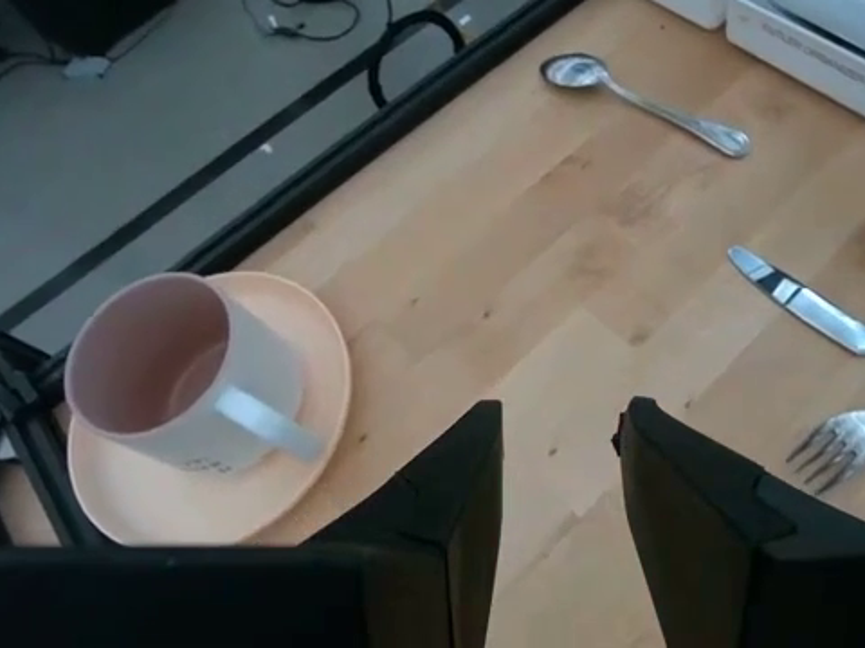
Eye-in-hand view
**If I nudge the thin handle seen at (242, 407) horizontally to increase its separation from the gripper, does it move left or right?**
left

**If this photo were flipped top-to-bottom, on which side of centre would the thin handle be: left or right?**
left

